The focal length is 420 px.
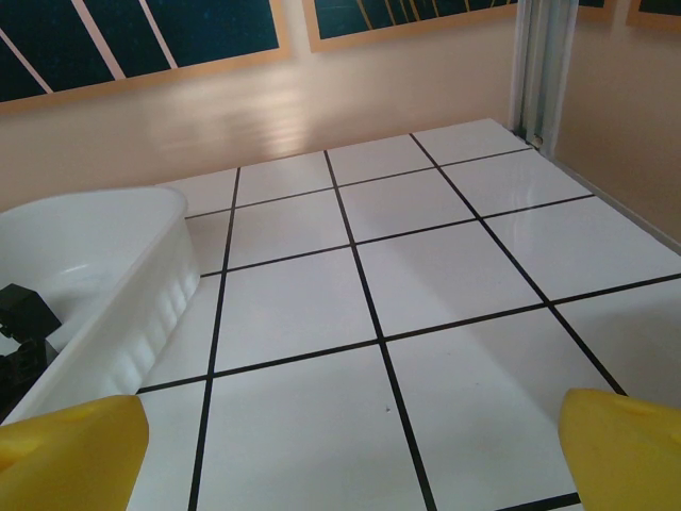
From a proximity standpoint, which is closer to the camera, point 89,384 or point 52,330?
point 89,384

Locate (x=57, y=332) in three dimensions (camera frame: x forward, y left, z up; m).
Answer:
(0.286, 0.194, -0.050)

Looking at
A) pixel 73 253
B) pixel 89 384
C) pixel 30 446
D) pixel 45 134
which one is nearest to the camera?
pixel 30 446

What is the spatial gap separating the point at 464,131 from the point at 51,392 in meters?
0.438

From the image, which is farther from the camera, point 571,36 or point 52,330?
point 571,36

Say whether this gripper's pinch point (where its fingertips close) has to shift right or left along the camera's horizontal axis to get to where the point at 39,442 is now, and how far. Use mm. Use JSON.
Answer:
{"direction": "left", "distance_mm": 52}

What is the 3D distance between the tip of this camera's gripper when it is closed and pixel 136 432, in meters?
0.046

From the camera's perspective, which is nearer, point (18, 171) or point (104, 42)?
point (104, 42)

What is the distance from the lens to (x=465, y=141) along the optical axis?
17.55 inches

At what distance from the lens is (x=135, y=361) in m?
0.221

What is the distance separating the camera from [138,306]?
0.722ft

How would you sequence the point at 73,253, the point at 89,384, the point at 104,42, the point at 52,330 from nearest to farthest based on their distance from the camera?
the point at 89,384 < the point at 52,330 < the point at 73,253 < the point at 104,42

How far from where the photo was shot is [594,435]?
80mm

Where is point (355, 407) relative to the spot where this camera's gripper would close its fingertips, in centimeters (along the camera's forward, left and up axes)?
(11.6, -0.6, -3.9)

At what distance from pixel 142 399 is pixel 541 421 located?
8.11 inches

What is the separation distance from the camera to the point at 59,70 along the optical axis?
41.0cm

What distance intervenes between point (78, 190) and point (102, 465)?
1.602 ft

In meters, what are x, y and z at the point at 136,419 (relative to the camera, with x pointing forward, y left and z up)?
(0.090, 0.044, -0.035)

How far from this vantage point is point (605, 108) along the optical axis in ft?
1.284

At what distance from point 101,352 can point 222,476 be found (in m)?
0.079

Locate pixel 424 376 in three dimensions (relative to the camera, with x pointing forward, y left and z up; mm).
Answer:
(217, -43, -60)

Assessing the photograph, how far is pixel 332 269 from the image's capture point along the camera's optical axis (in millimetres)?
302

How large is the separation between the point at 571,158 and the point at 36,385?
500 millimetres

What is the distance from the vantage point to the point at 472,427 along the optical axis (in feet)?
0.627

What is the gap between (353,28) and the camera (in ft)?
1.396

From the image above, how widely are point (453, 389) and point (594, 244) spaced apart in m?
0.154

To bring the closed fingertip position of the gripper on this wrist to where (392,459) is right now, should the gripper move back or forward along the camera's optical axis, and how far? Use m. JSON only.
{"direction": "forward", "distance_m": 0.092}
